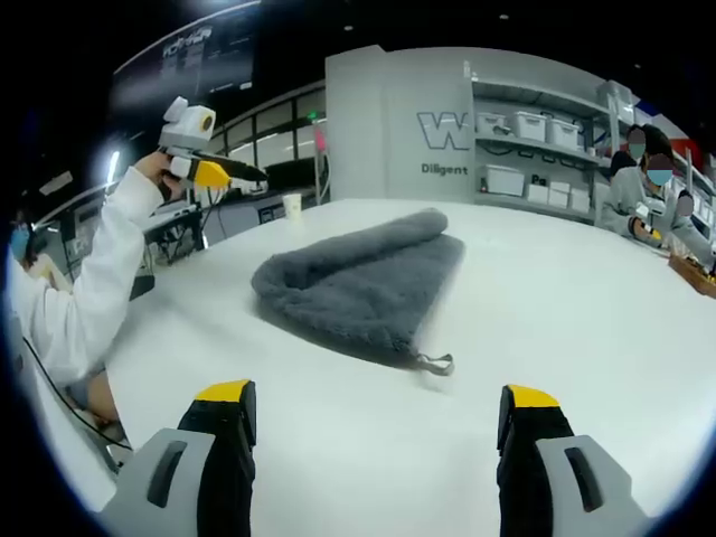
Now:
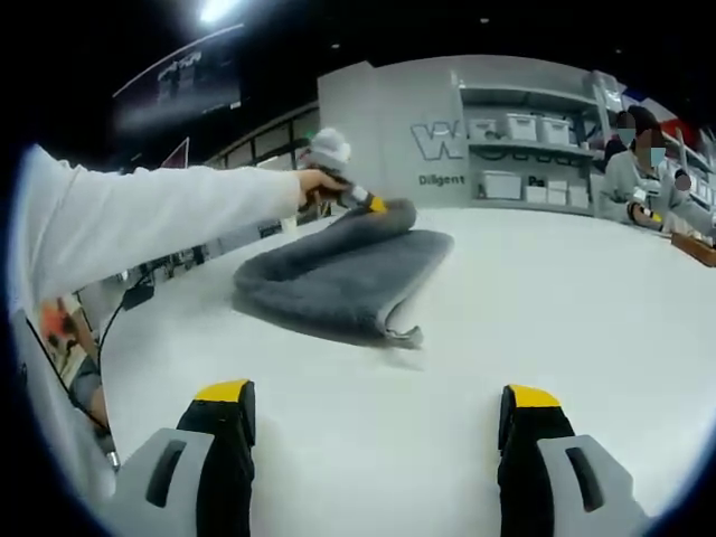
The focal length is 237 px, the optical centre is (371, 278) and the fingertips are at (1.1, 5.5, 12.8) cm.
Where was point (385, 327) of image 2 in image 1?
[418, 351]
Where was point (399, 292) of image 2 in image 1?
[427, 311]
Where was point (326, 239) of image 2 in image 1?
[348, 247]
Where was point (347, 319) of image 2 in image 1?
[381, 343]
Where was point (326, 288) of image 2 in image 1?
[350, 300]
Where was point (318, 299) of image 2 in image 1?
[344, 313]
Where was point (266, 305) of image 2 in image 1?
[292, 317]
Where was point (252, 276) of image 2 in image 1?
[271, 281]
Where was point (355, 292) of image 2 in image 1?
[382, 308]
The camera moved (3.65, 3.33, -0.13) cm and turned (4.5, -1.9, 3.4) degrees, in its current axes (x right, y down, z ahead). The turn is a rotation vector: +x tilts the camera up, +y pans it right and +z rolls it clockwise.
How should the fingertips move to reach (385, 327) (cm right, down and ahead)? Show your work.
In image 1: (418, 351)
Lens distortion: small
Without the rotation = (418, 351) rotated by (-4.5, 1.9, -3.4) degrees = (433, 369)
Parallax in x = 433 − 385 = 48 px
Pixels from centre = 433 − 371 = 62 px
Depth = (focal length × move right − pixels from centre × move ahead) / parallax = (237 × 3.65 − 62 × (-0.13)) / 48 = (865.05 − (-8.06)) / 48 = 873.11 / 48 = 18.2 cm
Right of the camera = (x − centre x) × depth / focal length = (385 − 371) × 18.2 / 237 = 1.1 cm
Down from the camera = (y − centre y) × depth / focal length = (327 − 278) × 18.2 / 237 = 3.8 cm
Offset = (right, down, depth) − fingertips = (1.1, 3.8, 18.2) − (1.1, 5.5, 12.8) = (0.0, -1.7, 5.4) cm
If I closed now, would that point be between the fingertips? no
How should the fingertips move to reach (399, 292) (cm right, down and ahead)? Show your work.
In image 1: (427, 311)
Lens distortion: small
Without the rotation = (427, 311) rotated by (-4.5, 1.9, -3.4) degrees = (439, 327)
Parallax in x = 439 − 399 = 40 px
Pixels from centre = 439 − 371 = 68 px
Depth = (focal length × move right − pixels from centre × move ahead) / parallax = (237 × 3.65 − 68 × (-0.13)) / 40 = (865.05 − (-8.84)) / 40 = 873.89 / 40 = 21.8 cm
Right of the camera = (x − centre x) × depth / focal length = (399 − 371) × 21.8 / 237 = 2.6 cm
Down from the camera = (y − centre y) × depth / focal length = (292 − 278) × 21.8 / 237 = 1.3 cm
Offset = (right, down, depth) − fingertips = (2.6, 1.3, 21.8) − (1.1, 5.5, 12.8) = (1.5, -4.2, 9.0) cm
If I closed now, would that point be between the fingertips? no
